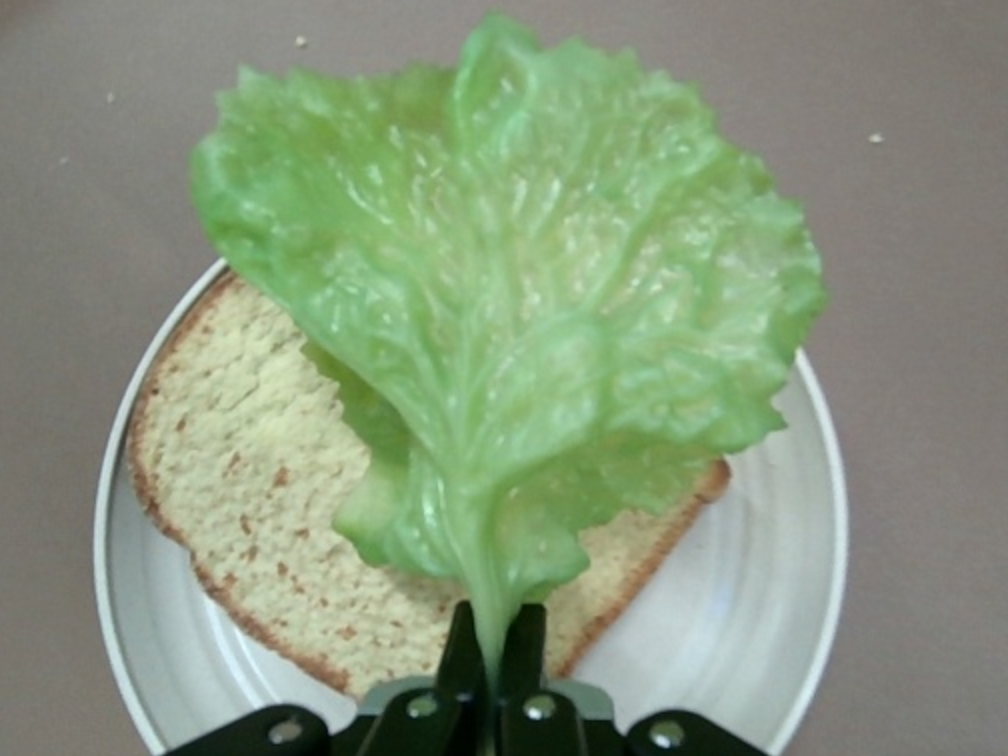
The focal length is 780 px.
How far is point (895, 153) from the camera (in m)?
0.251
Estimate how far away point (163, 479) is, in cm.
20.8
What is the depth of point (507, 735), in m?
0.111
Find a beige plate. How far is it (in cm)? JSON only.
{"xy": [771, 589], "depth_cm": 20.9}
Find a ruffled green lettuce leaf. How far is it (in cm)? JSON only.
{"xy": [509, 327], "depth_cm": 13.6}
